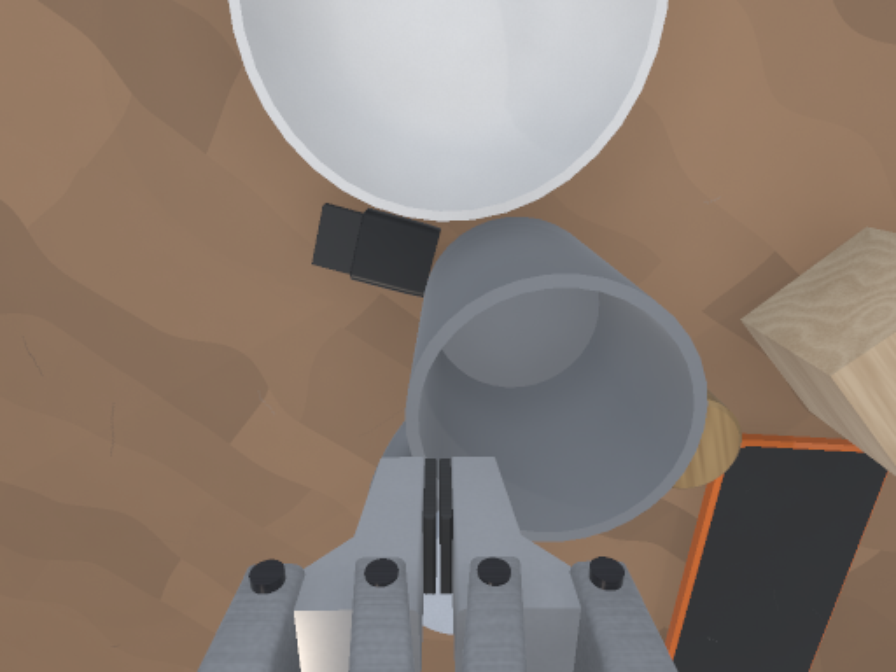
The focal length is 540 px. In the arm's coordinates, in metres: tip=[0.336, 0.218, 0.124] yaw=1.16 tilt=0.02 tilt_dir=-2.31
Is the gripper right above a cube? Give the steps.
Cube: pixel (840, 340)
Where the gripper would land: (444, 323)
Gap right in the image ~ 0.120 m
Gap up in the image ~ 0.009 m (as if seen from straight overhead; perspective puts the point's pixel below the landing spot)
Image right, in the arm's axes = (cos(yaw), sin(yaw)) = (cos(1.16), sin(1.16)) = (0.399, 0.917)
Image up, in the arm's axes = (-sin(yaw), cos(yaw)) = (-0.917, 0.399)
Move = gap right * image right + gap up * image up = 0.120 * (0.399, 0.917) + 0.009 * (-0.917, 0.399) = (0.040, 0.114) m
New position = tip + move = (0.336, 0.218) + (0.040, 0.114) = (0.376, 0.332) m
Length of the move = sqrt(0.040**2 + 0.114**2) = 0.121 m
Lined up (within 0.02 m)? 0.121 >= 0.02, so no
